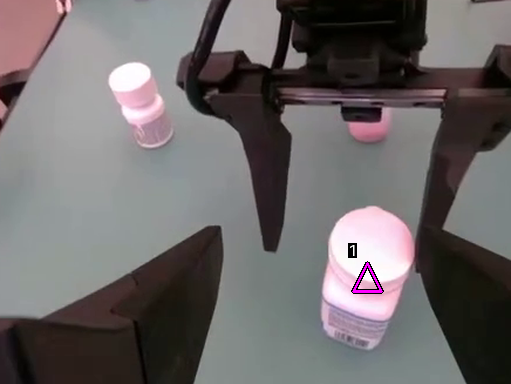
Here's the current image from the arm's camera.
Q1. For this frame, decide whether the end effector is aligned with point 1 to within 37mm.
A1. No.

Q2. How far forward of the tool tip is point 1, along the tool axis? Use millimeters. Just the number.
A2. 42

